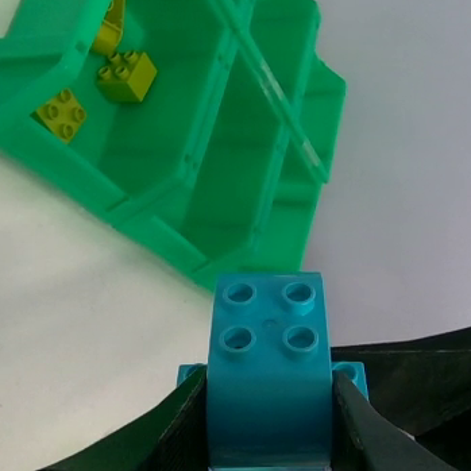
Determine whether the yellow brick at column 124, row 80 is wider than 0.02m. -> yes
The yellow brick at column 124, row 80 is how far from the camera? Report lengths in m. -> 0.381m
